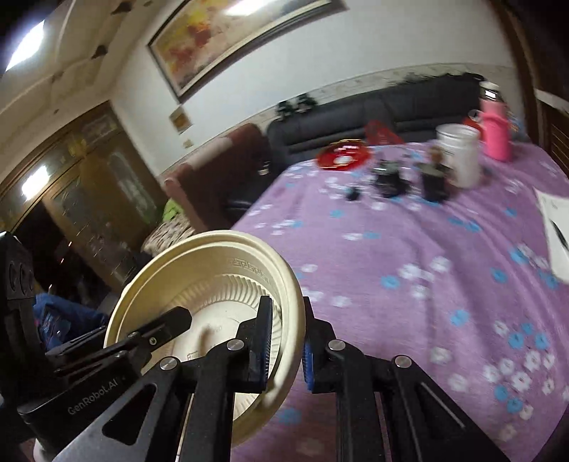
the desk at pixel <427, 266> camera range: 23.7 centimeters
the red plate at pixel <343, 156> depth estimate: 61.0 centimeters
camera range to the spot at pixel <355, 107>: 115.3 centimeters
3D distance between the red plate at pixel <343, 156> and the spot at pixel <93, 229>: 307.9 centimeters
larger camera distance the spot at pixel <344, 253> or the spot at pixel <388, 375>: The spot at pixel <344, 253>
